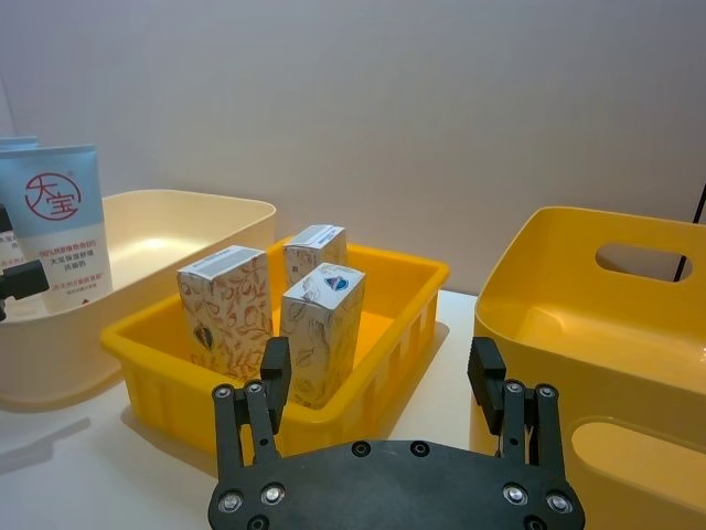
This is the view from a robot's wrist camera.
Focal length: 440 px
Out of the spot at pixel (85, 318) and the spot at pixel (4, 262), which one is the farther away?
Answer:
The spot at pixel (4, 262).
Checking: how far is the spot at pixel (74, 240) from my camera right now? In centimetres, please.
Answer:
35.8 centimeters.
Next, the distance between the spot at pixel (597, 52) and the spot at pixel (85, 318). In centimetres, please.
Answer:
48.0 centimeters.
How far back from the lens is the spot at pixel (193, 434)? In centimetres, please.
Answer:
28.2 centimeters.
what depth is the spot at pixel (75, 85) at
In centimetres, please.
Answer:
64.1 centimeters.
